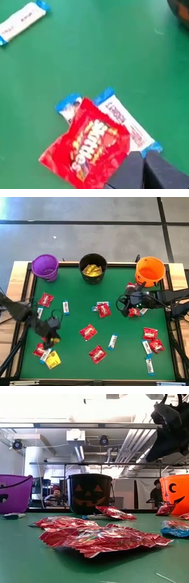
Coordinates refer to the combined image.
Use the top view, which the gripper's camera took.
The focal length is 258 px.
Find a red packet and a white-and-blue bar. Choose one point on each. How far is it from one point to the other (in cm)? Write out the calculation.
Red packet: pixel (86, 145), depth ≈ 25.2 cm
White-and-blue bar: pixel (128, 123), depth ≈ 27.2 cm
Difference across the image ≈ 4.7 cm
Depth difference = 27.2 - 25.2 = 2.0 cm
Total distance = √(difference across the image² + depth difference²) = √(4.7² + 2.0²) = 5.1 cm
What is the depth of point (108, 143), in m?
0.251
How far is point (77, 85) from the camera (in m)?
0.315
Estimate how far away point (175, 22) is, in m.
0.344
